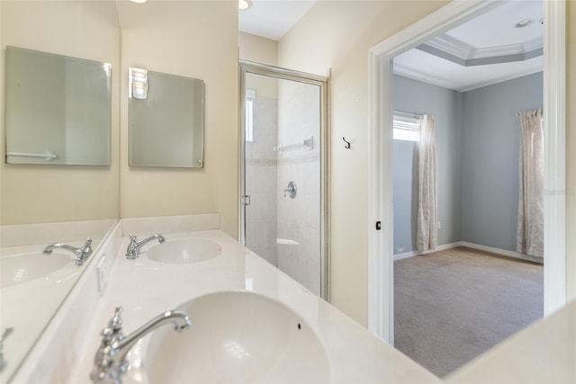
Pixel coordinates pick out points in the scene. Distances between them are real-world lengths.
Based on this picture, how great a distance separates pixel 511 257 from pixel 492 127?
1.99 m

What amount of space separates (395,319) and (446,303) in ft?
2.19

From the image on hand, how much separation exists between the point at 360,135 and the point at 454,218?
3685 mm

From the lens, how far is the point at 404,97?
389 cm

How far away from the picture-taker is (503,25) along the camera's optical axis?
103 inches

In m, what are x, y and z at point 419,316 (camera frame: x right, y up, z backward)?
(1.12, -1.06, -2.23)

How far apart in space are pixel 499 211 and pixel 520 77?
1.97 m

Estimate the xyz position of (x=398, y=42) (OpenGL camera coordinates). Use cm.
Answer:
(63, 85, -150)

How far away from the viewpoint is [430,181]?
13.2ft

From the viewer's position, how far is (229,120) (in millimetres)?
1832

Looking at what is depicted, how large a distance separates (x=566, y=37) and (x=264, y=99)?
6.75ft

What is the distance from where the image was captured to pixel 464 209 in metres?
4.50

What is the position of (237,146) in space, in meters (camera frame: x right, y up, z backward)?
(-0.36, 0.32, -1.85)

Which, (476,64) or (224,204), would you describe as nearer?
(224,204)

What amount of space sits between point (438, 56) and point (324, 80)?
202cm

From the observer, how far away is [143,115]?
5.26ft

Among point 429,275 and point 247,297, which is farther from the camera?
point 429,275

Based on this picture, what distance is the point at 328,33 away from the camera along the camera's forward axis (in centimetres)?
212

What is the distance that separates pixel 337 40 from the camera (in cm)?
202

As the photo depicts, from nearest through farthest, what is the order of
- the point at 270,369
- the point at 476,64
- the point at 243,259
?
the point at 270,369 → the point at 243,259 → the point at 476,64

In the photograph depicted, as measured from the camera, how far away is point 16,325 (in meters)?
0.38

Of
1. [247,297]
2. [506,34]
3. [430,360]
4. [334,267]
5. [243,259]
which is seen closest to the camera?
[247,297]

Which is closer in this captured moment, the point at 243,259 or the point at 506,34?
the point at 243,259
